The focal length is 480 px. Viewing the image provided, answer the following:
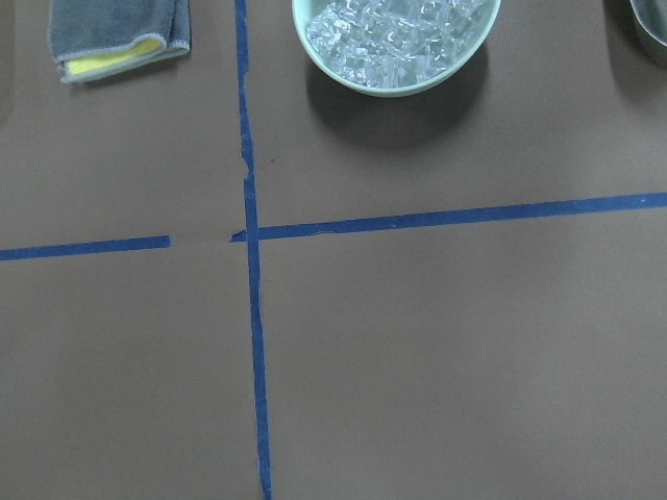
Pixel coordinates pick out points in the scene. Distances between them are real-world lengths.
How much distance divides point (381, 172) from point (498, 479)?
23.8 cm

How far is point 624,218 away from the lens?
330mm

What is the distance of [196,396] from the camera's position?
390mm

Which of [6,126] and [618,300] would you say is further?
[6,126]

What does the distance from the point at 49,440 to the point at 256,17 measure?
40.0cm

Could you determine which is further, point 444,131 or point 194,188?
point 194,188

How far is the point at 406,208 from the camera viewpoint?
1.181 ft

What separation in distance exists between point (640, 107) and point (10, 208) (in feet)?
1.686

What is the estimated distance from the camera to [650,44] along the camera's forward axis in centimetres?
31.3

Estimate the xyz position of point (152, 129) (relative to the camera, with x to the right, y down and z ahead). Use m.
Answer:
(-0.153, -0.100, 0.404)

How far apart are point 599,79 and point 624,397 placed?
0.220 meters

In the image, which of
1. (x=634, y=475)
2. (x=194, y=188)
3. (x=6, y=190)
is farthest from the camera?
(x=6, y=190)

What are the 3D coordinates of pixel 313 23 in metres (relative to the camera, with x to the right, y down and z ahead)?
(-0.015, -0.155, 0.331)

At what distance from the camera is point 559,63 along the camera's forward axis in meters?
0.341

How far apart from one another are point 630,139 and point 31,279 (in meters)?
0.491

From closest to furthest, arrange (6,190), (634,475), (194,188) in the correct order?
(634,475)
(194,188)
(6,190)

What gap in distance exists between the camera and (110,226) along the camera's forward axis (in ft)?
1.344

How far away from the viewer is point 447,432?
1.149 feet

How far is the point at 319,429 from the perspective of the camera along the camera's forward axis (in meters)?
0.369

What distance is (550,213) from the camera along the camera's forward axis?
0.340 metres

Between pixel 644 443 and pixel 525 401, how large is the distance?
80mm

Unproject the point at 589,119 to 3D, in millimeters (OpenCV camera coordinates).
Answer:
(178, -90, 337)

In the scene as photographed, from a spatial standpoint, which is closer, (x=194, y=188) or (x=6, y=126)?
(x=194, y=188)
